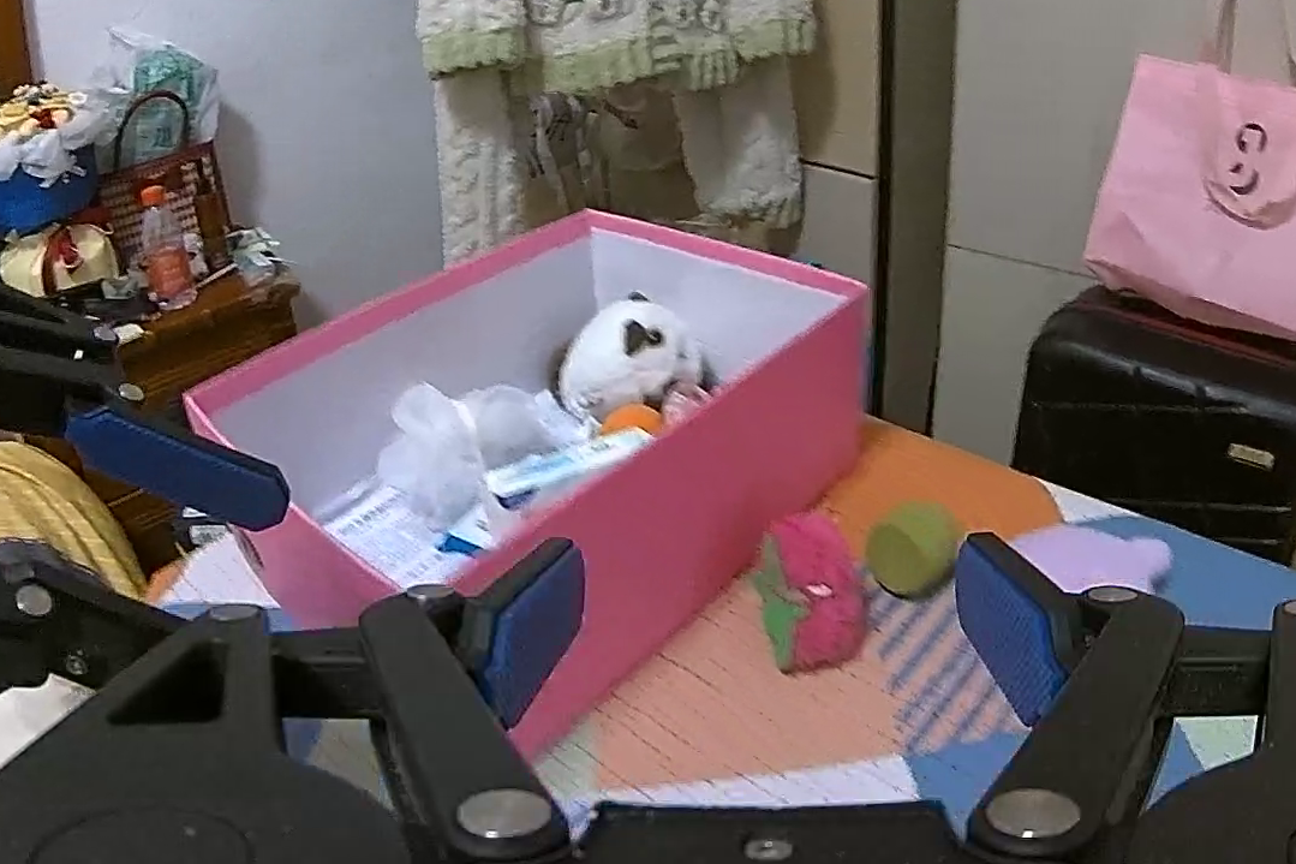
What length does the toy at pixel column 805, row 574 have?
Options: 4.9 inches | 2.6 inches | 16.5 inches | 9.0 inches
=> 2.6 inches
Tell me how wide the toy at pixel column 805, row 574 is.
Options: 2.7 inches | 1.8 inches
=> 1.8 inches
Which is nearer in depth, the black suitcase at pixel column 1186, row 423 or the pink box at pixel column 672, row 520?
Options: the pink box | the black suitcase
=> the pink box
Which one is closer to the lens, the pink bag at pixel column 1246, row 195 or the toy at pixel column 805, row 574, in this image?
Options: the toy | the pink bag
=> the toy
